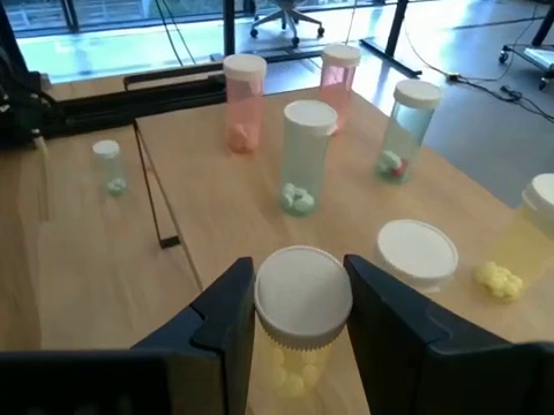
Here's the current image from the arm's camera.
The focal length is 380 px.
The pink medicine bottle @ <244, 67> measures 0.02 metres across.
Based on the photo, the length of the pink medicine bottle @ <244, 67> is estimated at 0.06 metres.
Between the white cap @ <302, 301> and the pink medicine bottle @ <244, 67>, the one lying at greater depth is the pink medicine bottle.
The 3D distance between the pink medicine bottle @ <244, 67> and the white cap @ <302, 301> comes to 0.18 metres.
